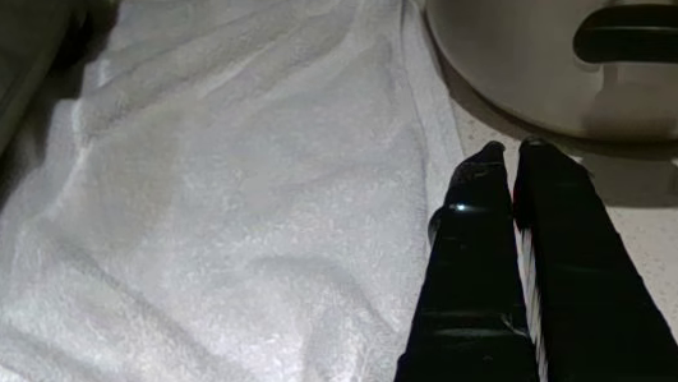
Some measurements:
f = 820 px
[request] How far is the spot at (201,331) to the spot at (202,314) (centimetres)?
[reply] ~0.9 cm
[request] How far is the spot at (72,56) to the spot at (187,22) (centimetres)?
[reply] ~7.7 cm
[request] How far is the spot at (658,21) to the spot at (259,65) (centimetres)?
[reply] ~27.5 cm
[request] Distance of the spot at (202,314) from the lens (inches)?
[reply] ~15.6 in
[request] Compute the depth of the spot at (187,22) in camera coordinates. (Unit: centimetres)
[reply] ~57.1 cm
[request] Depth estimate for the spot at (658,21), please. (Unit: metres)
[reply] ~0.331 m
